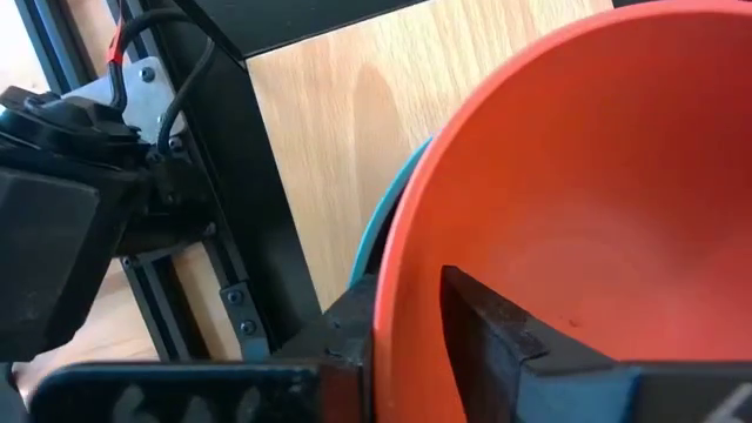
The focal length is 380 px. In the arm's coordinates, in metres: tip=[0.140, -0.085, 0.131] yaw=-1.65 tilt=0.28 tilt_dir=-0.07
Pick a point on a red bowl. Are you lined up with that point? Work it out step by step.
Red bowl: pixel (588, 176)
Where the gripper would land: (399, 239)
Gap right in the image ≈ 0.060 m
Gap up in the image ≈ 0.030 m
Image right, in the arm's axes = (cos(yaw), sin(yaw)) = (cos(-1.65), sin(-1.65)) = (-0.079, -0.997)
Image up, in the arm's axes = (-sin(yaw), cos(yaw)) = (0.997, -0.079)
Move = gap right × image right + gap up × image up = 0.060 × (-0.079, -0.997) + 0.030 × (0.997, -0.079) = (0.025, -0.062) m
New position = tip + move = (0.140, -0.085) + (0.025, -0.062) = (0.165, -0.147) m
Distance to move = √(0.025² + (-0.062)²) = 0.067 m
Lined up (within 0.02 m)? 0.067 ≥ 0.02, so no
